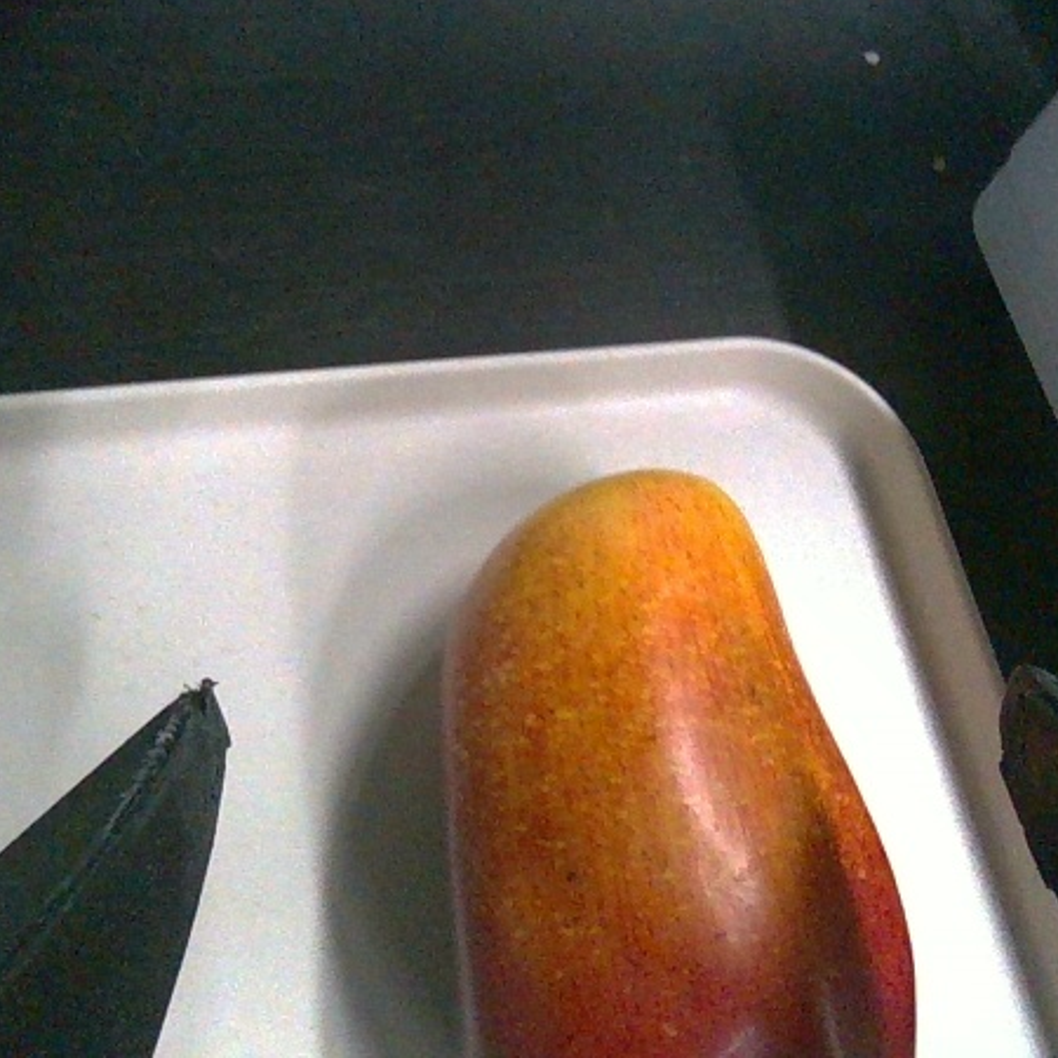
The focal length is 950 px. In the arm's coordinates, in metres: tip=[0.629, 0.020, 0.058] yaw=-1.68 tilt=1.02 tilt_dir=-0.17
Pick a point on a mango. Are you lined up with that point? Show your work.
Mango: at (666, 779)
Going straight down, the gripper lands at: (587, 764)
Gap right in the image ~ 0.009 m
Gap up in the image ~ -0.002 m
Image right, in the arm's axes = (cos(yaw), sin(yaw)) = (cos(-1.68), sin(-1.68)) = (-0.109, -0.994)
Image up, in the arm's axes = (-sin(yaw), cos(yaw)) = (0.994, -0.109)
Move = gap right * image right + gap up * image up = 0.009 * (-0.109, -0.994) + (-0.002) * (0.994, -0.109) = (-0.003, -0.009) m
Target = tip + move = (0.629, 0.020) + (-0.003, -0.009) = (0.626, 0.011) m
Distance to move = sqrt((-0.003)**2 + (-0.009)**2) = 0.009 m
Lined up (within 0.02 m)? 0.009 < 0.02, so yes
